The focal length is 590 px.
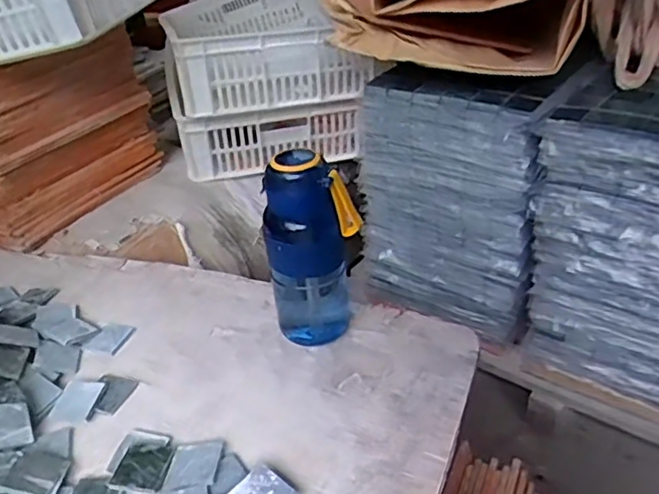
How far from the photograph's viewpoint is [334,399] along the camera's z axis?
0.615m

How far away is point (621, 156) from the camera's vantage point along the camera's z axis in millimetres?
841

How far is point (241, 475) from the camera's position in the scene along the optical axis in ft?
1.782

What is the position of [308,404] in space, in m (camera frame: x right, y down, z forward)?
(-0.022, 0.163, 0.609)

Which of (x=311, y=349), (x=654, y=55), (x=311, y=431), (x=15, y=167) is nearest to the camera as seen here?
(x=311, y=431)

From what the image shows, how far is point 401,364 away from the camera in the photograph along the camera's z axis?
0.653 metres

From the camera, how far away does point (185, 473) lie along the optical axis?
1.778 ft

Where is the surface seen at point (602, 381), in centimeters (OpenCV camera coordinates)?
(48.5, 23.9, 106.7)

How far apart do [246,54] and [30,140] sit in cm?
38.0

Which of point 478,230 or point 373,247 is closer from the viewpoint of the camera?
point 478,230

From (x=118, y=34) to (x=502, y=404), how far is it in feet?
3.188

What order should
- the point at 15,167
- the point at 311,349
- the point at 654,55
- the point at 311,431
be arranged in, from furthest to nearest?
the point at 654,55 → the point at 15,167 → the point at 311,349 → the point at 311,431

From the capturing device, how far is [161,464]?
55.0 cm

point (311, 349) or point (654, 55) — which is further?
point (654, 55)

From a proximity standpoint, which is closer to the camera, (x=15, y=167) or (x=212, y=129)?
(x=15, y=167)

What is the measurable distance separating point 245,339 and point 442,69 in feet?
1.934

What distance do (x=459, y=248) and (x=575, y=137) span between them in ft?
1.086

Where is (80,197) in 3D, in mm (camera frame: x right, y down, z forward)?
(-437, -86, 1021)

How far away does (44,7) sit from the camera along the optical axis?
2.428ft

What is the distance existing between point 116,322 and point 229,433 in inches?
9.96

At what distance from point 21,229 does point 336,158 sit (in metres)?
0.653

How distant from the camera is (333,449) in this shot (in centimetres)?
56.3

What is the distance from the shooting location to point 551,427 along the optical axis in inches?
43.19
